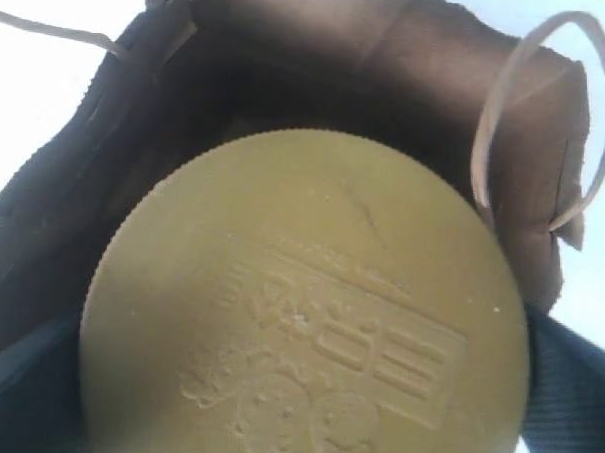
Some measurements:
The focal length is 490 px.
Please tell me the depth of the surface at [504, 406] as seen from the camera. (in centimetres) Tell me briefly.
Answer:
9.6 cm or so.
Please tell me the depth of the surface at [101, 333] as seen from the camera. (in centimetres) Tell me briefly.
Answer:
9.6 cm or so.
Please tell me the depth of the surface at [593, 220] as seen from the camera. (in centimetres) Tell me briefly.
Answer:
42.8 cm or so.
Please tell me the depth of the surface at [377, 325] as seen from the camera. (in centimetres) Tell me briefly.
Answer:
9.6 cm or so.
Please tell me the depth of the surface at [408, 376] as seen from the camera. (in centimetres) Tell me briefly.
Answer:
9.4 cm or so.
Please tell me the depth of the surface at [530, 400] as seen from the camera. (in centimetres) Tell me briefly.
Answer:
10.6 cm or so.
